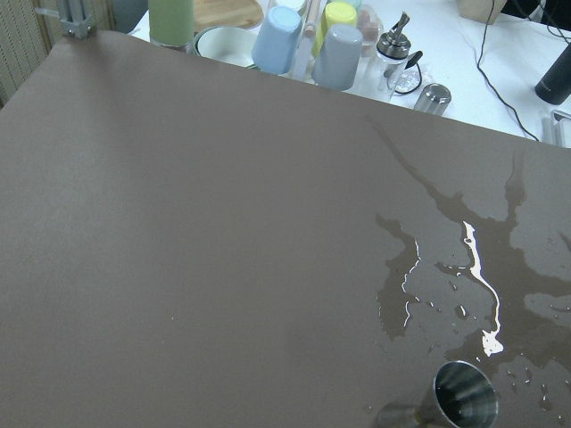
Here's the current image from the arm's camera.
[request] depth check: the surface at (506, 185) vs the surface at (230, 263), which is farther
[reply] surface at (506, 185)
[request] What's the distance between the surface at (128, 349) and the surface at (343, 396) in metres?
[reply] 0.20
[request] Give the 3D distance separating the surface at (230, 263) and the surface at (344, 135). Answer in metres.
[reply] 0.26
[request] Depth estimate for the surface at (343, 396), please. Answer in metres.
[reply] 0.38
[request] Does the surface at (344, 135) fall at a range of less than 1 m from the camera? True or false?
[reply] True
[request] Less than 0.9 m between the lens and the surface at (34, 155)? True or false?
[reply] True
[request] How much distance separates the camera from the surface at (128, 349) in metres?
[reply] 0.37
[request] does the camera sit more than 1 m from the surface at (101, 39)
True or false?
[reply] False
